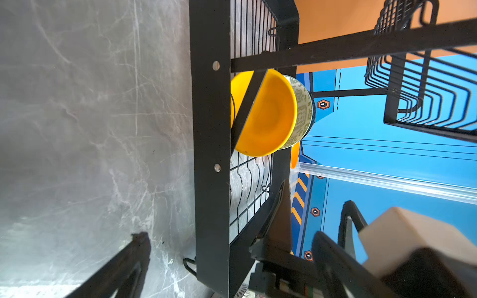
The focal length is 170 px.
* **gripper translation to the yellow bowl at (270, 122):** right: 5.7 cm, then up: 0.9 cm, then forward: 16.5 cm
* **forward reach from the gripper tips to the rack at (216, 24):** 12.3 cm
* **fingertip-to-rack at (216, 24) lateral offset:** left: 1.3 cm
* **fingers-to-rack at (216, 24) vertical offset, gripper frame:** up: 11.3 cm
